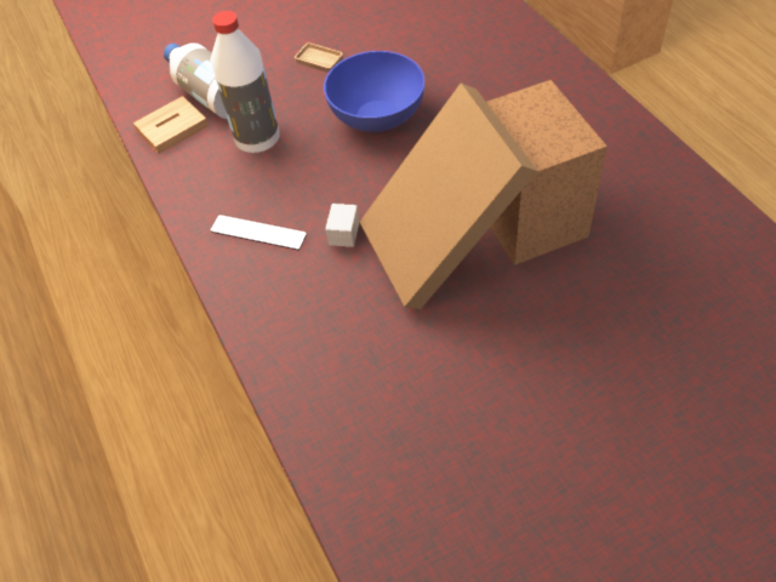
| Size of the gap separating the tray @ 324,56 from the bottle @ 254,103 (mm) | 130 mm |
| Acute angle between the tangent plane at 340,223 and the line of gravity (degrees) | 88° |
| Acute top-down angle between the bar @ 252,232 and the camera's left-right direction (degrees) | 17° |
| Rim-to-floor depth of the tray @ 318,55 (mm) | 8 mm |
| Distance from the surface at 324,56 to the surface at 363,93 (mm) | 124 mm |
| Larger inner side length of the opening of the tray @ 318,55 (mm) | 63 mm |
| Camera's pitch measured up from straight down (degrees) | 36° |
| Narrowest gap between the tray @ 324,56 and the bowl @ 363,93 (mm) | 67 mm |
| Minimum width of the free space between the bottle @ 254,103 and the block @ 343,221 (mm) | 173 mm |
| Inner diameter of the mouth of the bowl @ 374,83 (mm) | 137 mm |
